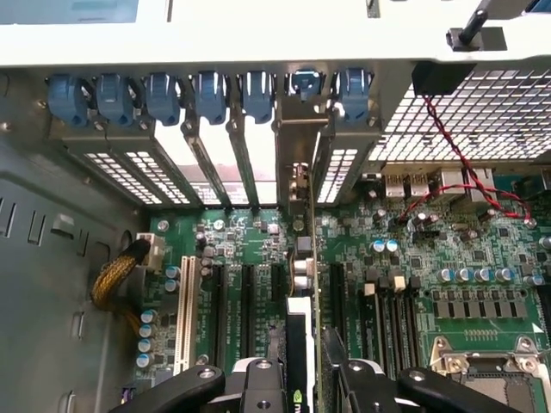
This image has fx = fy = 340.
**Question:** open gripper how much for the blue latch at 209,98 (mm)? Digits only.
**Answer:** 12

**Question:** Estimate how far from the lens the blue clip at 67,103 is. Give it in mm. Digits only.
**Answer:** 139

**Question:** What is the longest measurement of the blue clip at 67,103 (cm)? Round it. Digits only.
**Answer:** 2

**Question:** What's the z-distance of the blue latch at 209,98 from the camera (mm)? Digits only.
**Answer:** 138

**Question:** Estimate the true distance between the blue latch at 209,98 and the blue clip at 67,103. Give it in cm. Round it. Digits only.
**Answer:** 6

